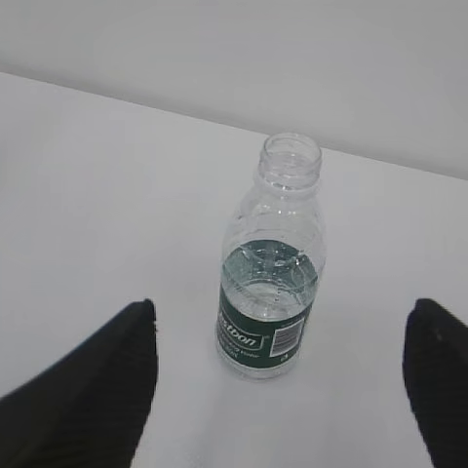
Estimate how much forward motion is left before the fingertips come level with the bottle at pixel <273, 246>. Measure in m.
0.123

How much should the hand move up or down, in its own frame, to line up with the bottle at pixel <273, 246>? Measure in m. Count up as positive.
-0.045

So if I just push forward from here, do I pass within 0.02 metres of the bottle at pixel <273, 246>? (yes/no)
No

